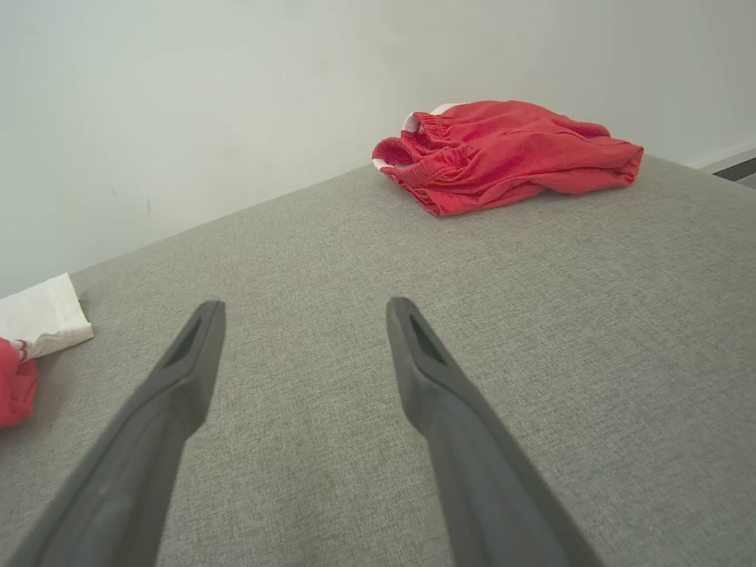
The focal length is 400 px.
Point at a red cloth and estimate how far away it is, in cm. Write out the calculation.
Pixel: (475, 156)
Edge pixels: (382, 171), (609, 134)
Span in pixels = sqrt((609 - 382)^2 + (171 - 134)^2) = 230 px
Real span: about 17.6 cm
Depth = focal length * real span / span in pixels = 400 * 17.6 / 230 = 30.6 cm
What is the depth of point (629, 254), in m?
0.222
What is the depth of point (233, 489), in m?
0.175
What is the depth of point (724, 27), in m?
0.588
